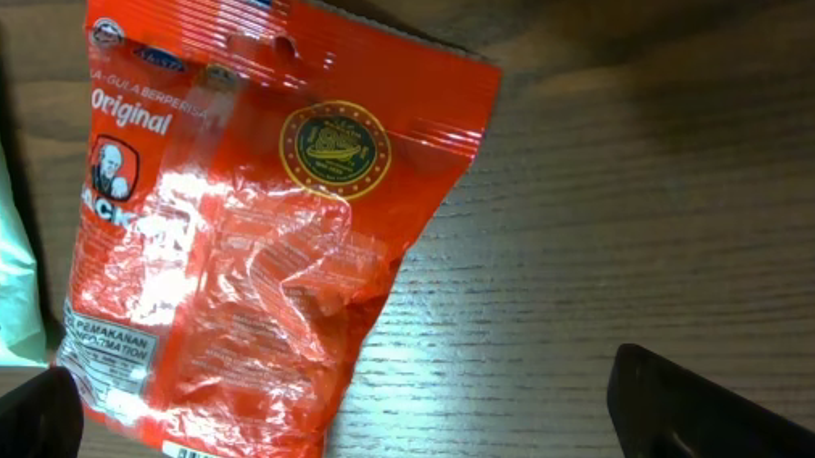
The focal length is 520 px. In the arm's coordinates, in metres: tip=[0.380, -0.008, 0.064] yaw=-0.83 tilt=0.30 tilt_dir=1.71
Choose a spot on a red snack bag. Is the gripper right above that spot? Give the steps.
Red snack bag: pixel (250, 229)
Spot straight below the gripper: (381, 284)
Error right in the image ≈ -0.033 m
Error up in the image ≈ 0.017 m
Image right, in the arm's axes = (cos(yaw), sin(yaw)) = (cos(-0.83), sin(-0.83)) = (0.675, -0.738)
Image up, in the arm's axes = (-sin(yaw), cos(yaw)) = (0.738, 0.675)
Move = error right * image right + error up * image up = -0.033 * (0.675, -0.738) + 0.017 * (0.738, 0.675) = (-0.010, 0.036) m
New position = tip + move = (0.380, -0.008) + (-0.010, 0.036) = (0.370, 0.028) m
Distance to move = sqrt((-0.010)^2 + 0.036^2) = 0.037 m
Lined up (within 0.02 m)? 0.037 >= 0.02, so no
